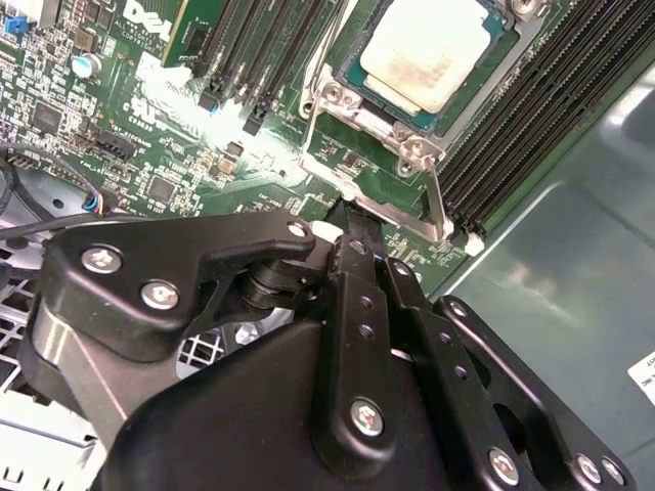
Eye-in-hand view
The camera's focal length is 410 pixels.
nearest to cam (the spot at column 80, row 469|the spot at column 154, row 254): The spot at column 154, row 254.
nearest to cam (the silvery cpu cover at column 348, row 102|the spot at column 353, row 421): The spot at column 353, row 421.
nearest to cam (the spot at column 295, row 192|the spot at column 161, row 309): The spot at column 161, row 309.
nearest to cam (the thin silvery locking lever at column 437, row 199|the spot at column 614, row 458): The spot at column 614, row 458.
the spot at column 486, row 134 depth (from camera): 7.5 in.
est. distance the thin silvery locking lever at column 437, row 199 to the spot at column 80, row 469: 8.6 in.
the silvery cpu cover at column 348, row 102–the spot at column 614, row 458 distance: 6.0 in.
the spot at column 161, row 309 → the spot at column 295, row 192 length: 5.8 in.
